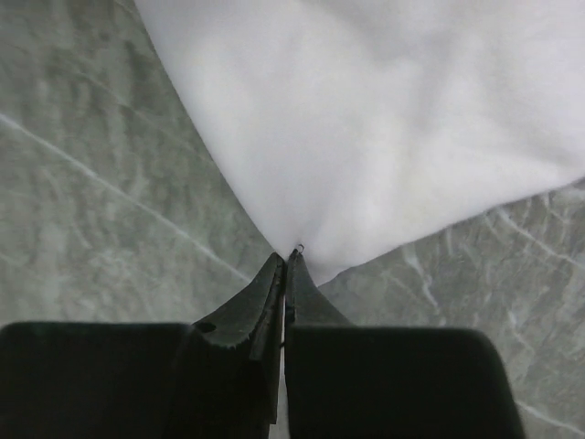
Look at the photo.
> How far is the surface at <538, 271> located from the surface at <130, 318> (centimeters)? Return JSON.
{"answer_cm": 21.3}
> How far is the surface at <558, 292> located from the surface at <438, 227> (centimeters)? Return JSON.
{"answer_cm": 6.7}
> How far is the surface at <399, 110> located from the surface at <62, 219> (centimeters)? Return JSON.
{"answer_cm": 17.7}
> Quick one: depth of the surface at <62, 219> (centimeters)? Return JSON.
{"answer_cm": 18.8}
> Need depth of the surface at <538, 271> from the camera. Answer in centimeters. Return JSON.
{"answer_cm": 16.5}
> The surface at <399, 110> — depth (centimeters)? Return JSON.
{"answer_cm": 14.7}
